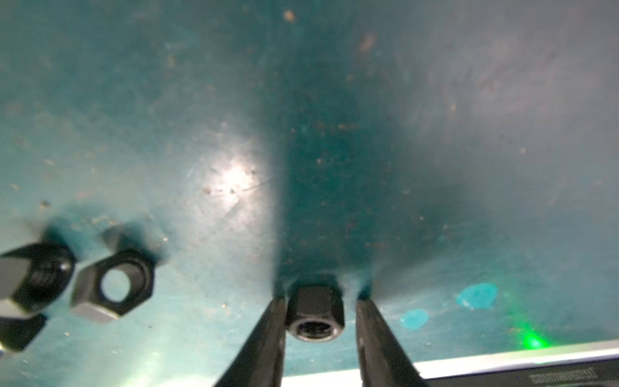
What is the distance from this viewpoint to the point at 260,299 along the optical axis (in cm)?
9.0

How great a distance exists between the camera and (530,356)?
0.390ft

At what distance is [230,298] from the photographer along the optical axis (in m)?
0.090

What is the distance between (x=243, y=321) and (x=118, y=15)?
107 mm

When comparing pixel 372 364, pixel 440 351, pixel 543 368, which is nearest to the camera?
pixel 372 364

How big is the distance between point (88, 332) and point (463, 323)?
0.600 ft

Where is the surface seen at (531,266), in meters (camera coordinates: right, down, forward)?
(0.075, 0.025, 0.076)

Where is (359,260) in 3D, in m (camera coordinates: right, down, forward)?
(0.015, 0.023, 0.075)

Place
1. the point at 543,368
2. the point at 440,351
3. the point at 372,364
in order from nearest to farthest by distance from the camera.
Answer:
1. the point at 372,364
2. the point at 440,351
3. the point at 543,368

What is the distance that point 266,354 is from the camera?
0.062 metres

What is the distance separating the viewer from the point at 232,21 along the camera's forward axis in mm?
39

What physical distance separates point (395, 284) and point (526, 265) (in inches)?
1.75

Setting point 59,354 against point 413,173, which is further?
point 59,354

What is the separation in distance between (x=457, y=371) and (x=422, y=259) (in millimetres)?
112

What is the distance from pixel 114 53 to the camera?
42mm

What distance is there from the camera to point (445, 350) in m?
0.115

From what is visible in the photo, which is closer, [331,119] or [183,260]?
[331,119]

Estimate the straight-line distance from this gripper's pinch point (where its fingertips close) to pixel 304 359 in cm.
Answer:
5.1

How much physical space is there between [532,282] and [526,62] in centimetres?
7.9

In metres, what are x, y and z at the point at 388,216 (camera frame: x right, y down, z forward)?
(0.022, 0.007, 0.064)

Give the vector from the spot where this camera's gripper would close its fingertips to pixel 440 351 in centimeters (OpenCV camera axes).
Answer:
(6.6, 3.0, 2.1)

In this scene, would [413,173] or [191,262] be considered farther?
[191,262]

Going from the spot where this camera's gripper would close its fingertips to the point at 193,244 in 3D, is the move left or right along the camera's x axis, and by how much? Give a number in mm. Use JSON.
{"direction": "left", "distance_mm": 41}

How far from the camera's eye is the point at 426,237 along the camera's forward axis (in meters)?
0.068

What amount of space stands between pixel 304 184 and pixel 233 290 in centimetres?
5.7

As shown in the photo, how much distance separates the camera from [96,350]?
123 millimetres

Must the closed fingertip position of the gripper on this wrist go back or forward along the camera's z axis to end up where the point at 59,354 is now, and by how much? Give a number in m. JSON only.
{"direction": "forward", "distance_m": 0.031}
